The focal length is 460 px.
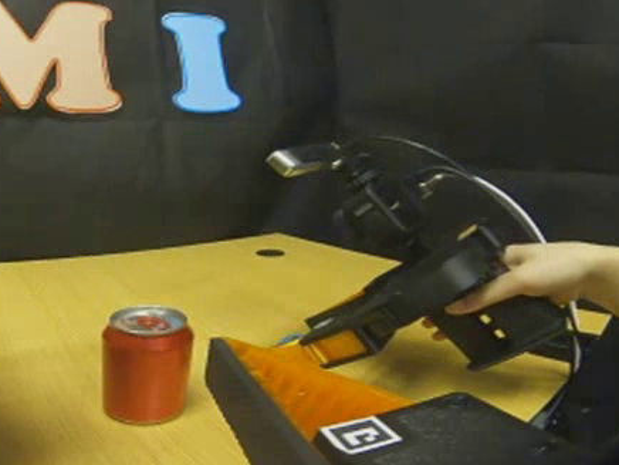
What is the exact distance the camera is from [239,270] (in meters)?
0.79

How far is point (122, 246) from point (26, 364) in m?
0.51

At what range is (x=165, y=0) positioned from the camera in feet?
2.68

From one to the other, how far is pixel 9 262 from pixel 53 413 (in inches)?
20.87

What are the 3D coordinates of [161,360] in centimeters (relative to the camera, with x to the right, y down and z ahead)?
(-9.3, 10.1, 28.3)

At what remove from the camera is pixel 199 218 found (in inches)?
36.77

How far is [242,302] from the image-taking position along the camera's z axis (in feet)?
2.07

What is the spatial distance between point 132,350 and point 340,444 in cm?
22.9

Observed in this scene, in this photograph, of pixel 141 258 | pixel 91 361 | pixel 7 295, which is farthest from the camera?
pixel 141 258

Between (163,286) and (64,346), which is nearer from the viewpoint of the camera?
(64,346)

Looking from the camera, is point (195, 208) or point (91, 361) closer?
point (91, 361)

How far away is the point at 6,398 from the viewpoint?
0.29m

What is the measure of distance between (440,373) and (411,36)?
0.86m

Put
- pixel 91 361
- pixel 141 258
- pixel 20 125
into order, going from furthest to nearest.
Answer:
pixel 141 258 > pixel 20 125 > pixel 91 361

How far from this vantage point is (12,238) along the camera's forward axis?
0.67 m

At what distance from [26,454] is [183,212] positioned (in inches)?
28.18

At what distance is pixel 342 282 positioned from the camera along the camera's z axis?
0.77 meters

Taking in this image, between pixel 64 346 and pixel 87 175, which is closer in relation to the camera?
pixel 64 346

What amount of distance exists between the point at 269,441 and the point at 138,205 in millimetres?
811

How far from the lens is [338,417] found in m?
0.11

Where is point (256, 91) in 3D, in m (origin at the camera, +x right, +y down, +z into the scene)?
(-0.106, -0.356, 0.967)

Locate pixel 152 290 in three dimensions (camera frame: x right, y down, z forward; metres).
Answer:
(-0.230, 0.102, 0.639)

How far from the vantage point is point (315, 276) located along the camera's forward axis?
0.79 m
